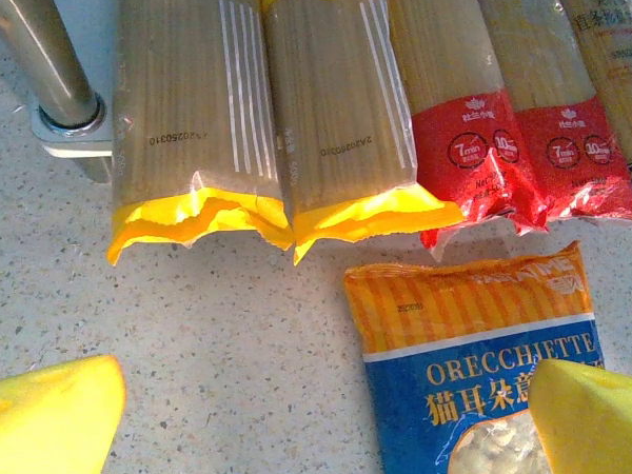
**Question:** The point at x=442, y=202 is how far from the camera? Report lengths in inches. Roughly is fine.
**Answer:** Somewhere near 8 in.

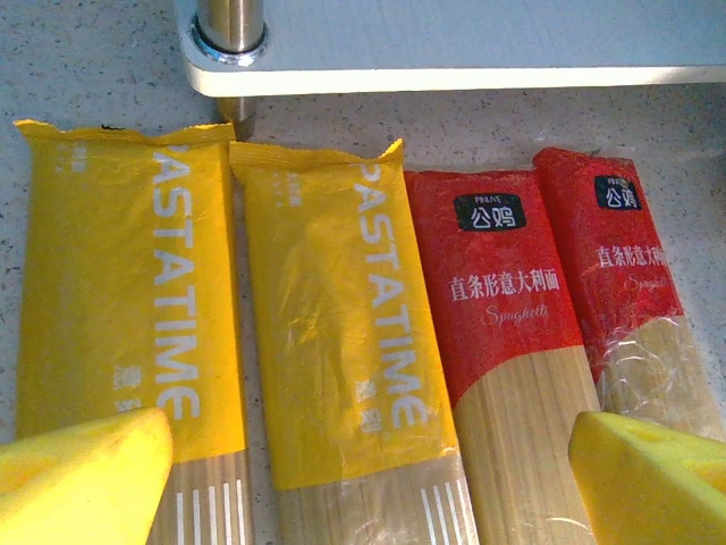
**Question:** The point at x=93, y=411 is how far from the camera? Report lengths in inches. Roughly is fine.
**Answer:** Somewhere near 6 in.

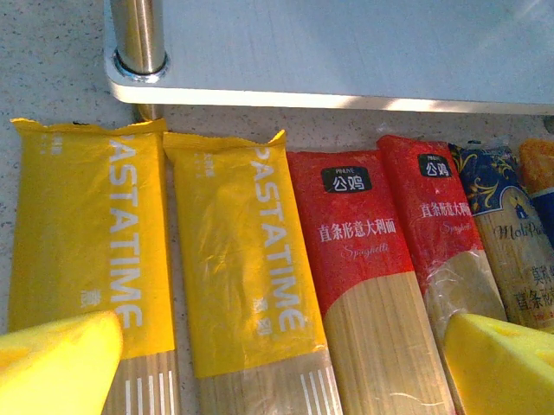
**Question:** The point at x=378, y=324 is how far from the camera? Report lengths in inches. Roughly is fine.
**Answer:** Somewhere near 9 in.

